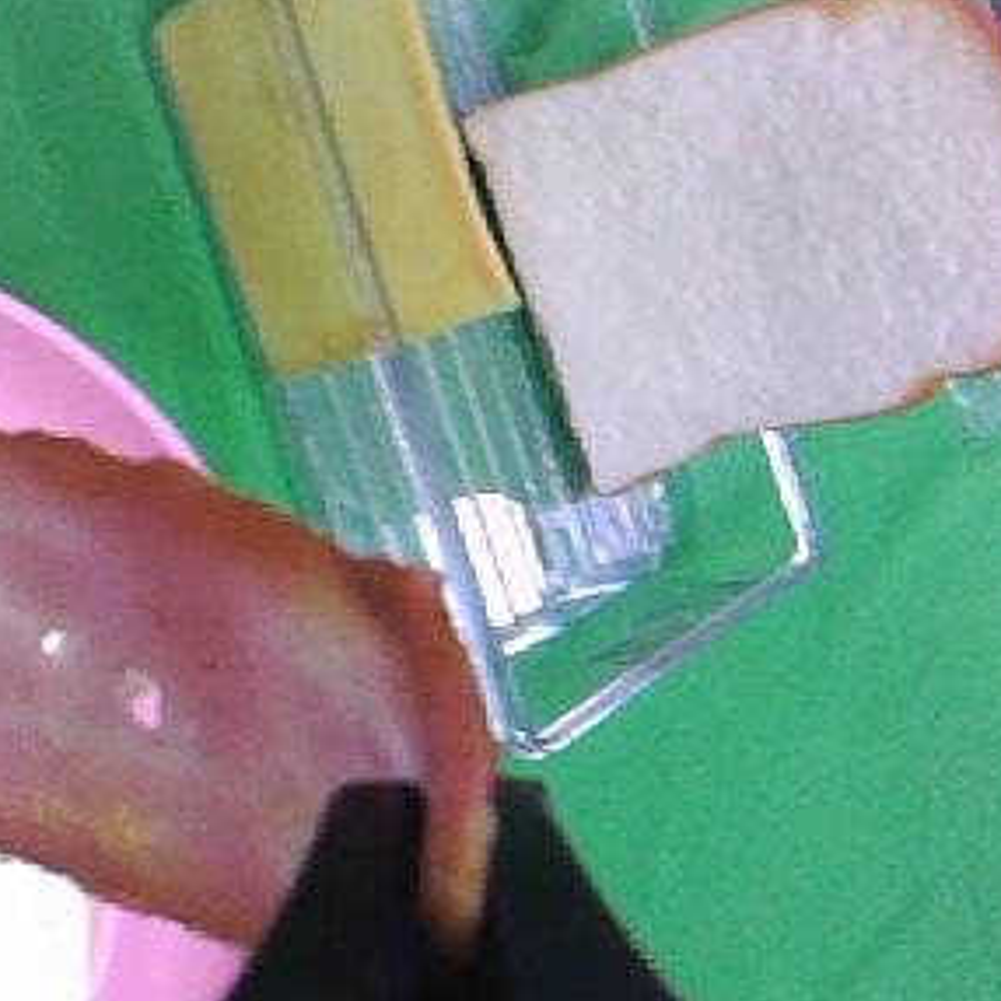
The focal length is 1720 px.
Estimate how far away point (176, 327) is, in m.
0.374
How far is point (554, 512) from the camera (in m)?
0.450
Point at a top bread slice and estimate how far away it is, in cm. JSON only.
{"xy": [775, 222], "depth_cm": 41.4}
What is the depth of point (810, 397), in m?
0.419
